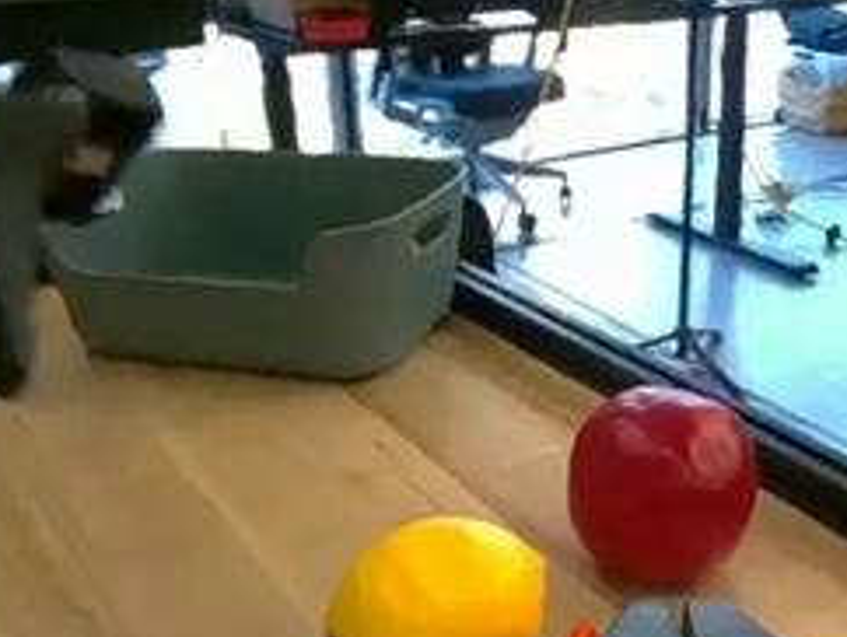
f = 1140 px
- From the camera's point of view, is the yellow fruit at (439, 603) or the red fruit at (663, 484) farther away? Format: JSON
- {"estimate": "red fruit"}
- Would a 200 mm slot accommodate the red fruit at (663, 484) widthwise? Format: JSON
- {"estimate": true}
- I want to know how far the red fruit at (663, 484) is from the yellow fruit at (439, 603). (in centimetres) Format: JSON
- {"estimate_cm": 9.0}
